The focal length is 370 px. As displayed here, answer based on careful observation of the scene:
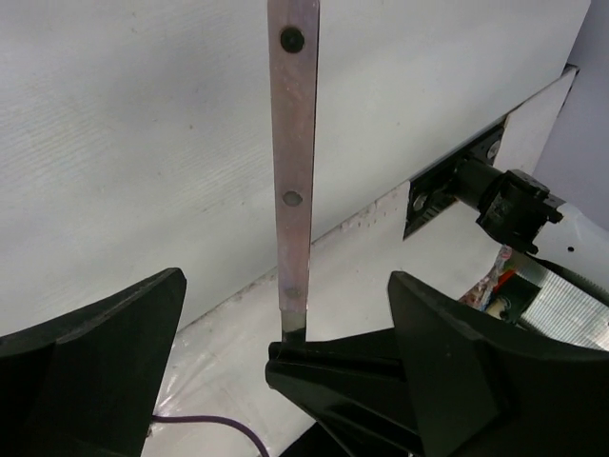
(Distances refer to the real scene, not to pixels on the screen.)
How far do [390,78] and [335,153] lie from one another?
87 millimetres

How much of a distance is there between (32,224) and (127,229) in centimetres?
5.9

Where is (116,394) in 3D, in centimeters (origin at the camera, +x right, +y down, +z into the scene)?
(-4.8, 4.2, 9.7)

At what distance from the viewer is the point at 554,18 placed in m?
0.470

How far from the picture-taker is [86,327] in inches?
3.38

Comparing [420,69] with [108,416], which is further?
[420,69]

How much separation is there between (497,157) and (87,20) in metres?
0.607

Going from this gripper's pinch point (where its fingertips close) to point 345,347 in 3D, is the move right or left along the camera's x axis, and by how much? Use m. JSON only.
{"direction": "right", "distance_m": 0.027}

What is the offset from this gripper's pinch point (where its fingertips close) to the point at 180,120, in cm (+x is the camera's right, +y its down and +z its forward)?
(-7.5, -9.3, 9.8)

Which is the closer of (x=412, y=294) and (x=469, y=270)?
(x=412, y=294)

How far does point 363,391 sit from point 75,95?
0.212 meters

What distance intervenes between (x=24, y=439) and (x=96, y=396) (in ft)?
0.063

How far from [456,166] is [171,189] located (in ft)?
1.337

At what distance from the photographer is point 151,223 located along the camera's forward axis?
0.919ft

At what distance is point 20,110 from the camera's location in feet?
0.626

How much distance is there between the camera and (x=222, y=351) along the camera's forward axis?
44.6 centimetres

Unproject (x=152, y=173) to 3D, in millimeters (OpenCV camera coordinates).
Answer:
(-103, -42, 257)

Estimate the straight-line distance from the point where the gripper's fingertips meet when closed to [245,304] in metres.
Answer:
0.281

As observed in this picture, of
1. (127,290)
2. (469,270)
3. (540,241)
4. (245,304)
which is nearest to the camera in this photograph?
(127,290)

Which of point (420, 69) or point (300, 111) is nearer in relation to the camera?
point (300, 111)

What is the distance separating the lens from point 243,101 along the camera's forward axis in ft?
0.880

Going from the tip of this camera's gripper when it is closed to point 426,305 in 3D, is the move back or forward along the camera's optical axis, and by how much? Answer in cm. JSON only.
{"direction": "back", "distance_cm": 4.2}

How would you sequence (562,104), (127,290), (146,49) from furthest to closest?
(562,104) → (146,49) → (127,290)

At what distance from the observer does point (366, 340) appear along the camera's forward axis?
18.2 centimetres

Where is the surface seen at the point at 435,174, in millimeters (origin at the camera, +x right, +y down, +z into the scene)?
(184, -82, 508)

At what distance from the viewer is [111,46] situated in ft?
0.653

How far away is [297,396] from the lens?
0.176 m
